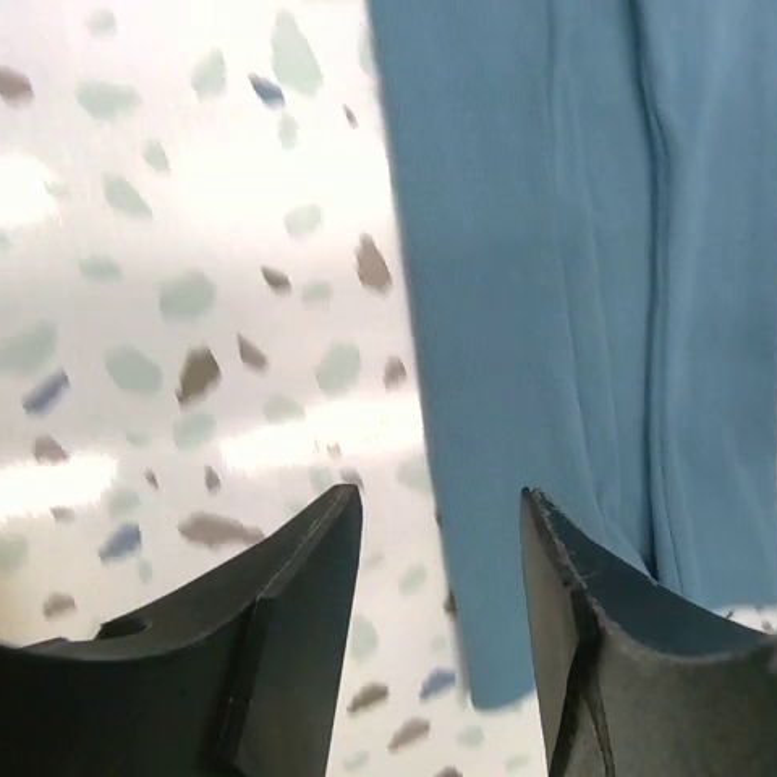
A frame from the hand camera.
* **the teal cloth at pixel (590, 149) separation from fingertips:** 18 cm
